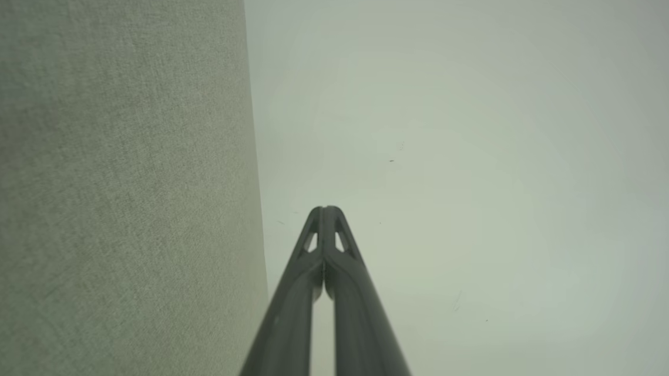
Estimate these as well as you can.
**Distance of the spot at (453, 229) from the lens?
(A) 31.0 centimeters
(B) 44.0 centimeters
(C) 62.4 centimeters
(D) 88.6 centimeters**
(C) 62.4 centimeters

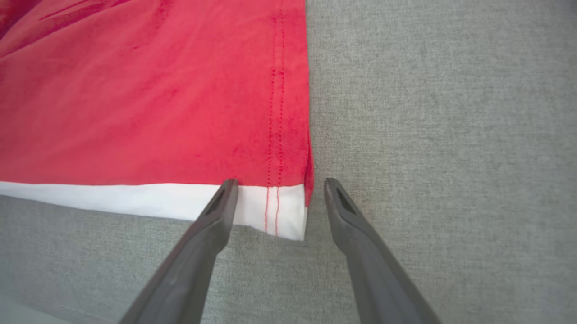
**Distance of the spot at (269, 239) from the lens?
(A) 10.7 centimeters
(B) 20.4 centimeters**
(A) 10.7 centimeters

